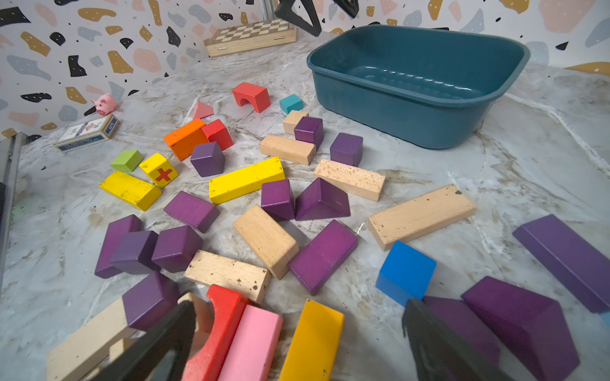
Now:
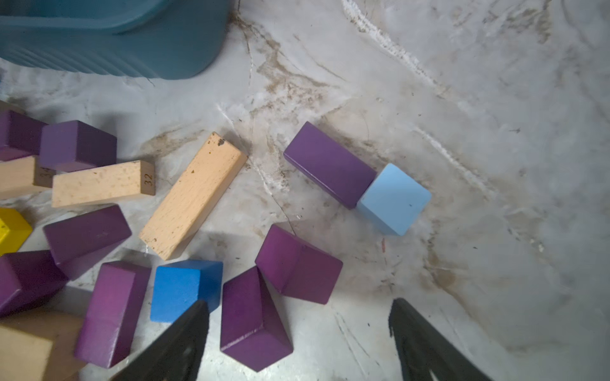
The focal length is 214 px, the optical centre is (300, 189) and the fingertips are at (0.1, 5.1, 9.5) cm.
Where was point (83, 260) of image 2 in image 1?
[316, 211]
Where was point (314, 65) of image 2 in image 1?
[551, 183]
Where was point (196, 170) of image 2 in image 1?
[431, 200]
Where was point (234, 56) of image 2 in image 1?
[470, 151]
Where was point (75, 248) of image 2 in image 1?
[325, 199]
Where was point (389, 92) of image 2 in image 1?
out of view
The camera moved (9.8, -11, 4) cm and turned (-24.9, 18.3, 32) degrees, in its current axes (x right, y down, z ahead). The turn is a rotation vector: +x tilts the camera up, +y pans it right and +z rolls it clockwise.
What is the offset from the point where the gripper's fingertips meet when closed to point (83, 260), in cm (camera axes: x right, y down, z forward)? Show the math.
In image 1: (316, 211)
Lens distortion: small
With the camera's turn undone = (316, 211) rotated by (24.9, -18.3, -32) degrees = (231, 126)
Parallax in x = 231 - 83 = 148 px
Pixels from centre = 231 - 300 = -69 px
Depth = (focal length · move right - pixels from centre · move ahead) / parallax = (214 · 9.8 - (-69) · 4) / 148 = (2097.2 - (-276)) / 148 = 2373.2 / 148 = 16.0 cm
Right of the camera ≈ -16.3 cm
Down from the camera ≈ 5.0 cm
From the fingertips = (right, down, depth) - fingertips = (-16.3, 5.0, 16.0) - (0.1, 5.1, 9.5) = (-16.4, -0.1, 6.5) cm
Between the fingers? no
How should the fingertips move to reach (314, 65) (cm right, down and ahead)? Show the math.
In image 1: (551, 183)
Lens distortion: small
With the camera's turn undone = (551, 183) rotated by (24.9, -18.3, -32) degrees = (407, -14)
Parallax in x = 407 - 314 = 93 px
Pixels from centre = 407 - 300 = 107 px
Depth = (focal length · move right - pixels from centre · move ahead) / parallax = (214 · 9.8 - 107 · 4) / 93 = (2097.2 - 428) / 93 = 1669.2 / 93 = 17.9 cm
Right of the camera ≈ 1.1 cm
Down from the camera ≈ -9.6 cm
From the fingertips = (right, down, depth) - fingertips = (1.1, -9.6, 17.9) - (0.1, 5.1, 9.5) = (1.0, -14.7, 8.4) cm
Between the fingers? no
